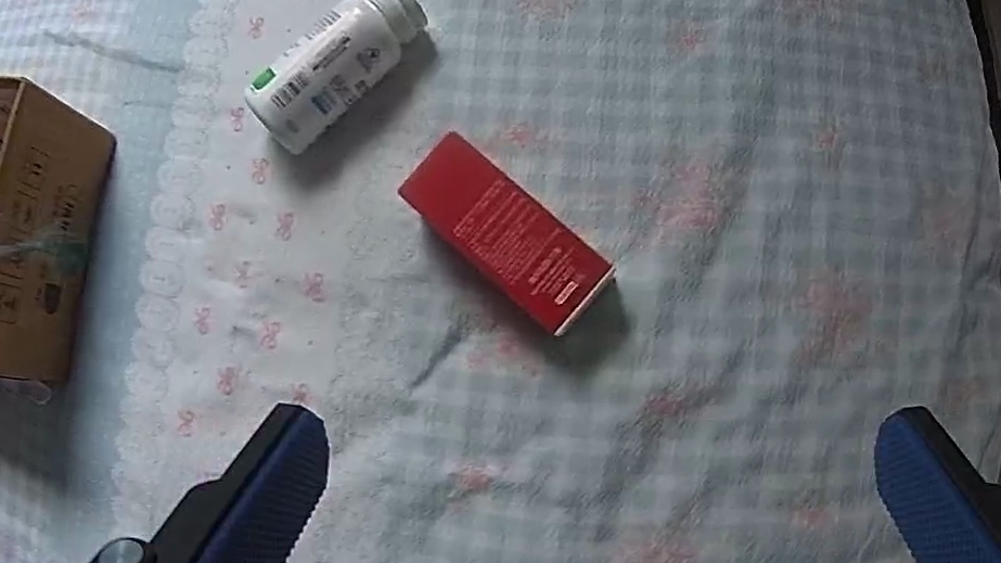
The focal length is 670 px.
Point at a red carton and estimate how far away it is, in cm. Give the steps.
Position in the image: (459, 192)
Edges: (422, 163), (587, 304)
Apparent span = √((587 - 422)² + (304 - 163)²) = 217 px
Actual span ≈ 10.2 cm
Depth = focal length × actual span / apparent span = 670 × 10.2 / 217 = 31.5 cm
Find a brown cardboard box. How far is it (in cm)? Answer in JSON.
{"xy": [42, 212], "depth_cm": 28.2}
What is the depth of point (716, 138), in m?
0.344
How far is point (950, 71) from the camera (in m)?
0.371
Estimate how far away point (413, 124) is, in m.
0.350
